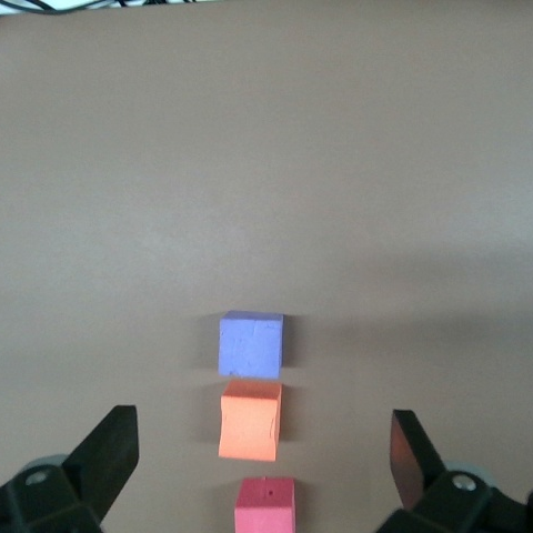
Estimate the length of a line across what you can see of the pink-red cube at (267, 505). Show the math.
Real size ~ 6.2 cm
Edges: (235, 505), (294, 505)
Apparent size = 294 - 235 = 59 px
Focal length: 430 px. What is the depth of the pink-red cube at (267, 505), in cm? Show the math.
Distance from the camera = focal length * real size / apparent size = 430 * 6.2 / 59 = 45.2 cm
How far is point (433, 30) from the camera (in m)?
0.470
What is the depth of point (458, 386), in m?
0.487
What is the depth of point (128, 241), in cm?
49.0
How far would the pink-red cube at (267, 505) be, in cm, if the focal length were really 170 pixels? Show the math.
Distance from the camera = focal length * real size / apparent size = 170 * 6.2 / 59 = 17.9 cm
